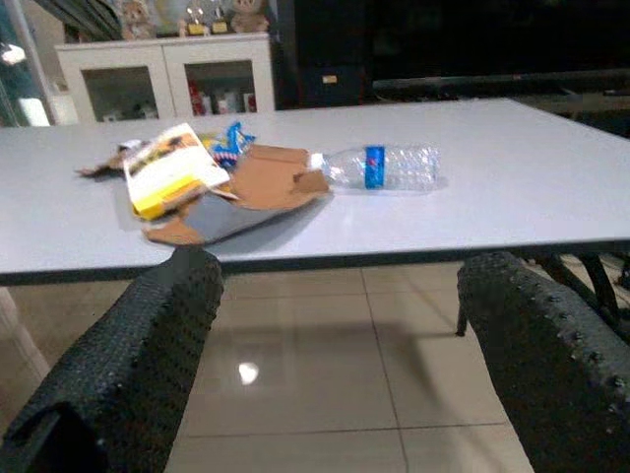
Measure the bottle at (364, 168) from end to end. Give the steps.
True span ≈ 13.9 cm
Opposite edges: (320, 168), (438, 168)
Apparent span = 438 - 320 = 118 px
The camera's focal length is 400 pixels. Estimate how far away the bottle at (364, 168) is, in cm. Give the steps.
Distance = focal length * true span / apparent span = 400 * 13.9 / 118 = 47.1 cm
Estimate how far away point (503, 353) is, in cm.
8.4
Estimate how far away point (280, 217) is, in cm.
42.7
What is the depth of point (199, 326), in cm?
8.7
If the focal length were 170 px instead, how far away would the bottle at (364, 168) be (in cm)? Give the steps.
Distance = focal length * true span / apparent span = 170 * 13.9 / 118 = 20.0 cm
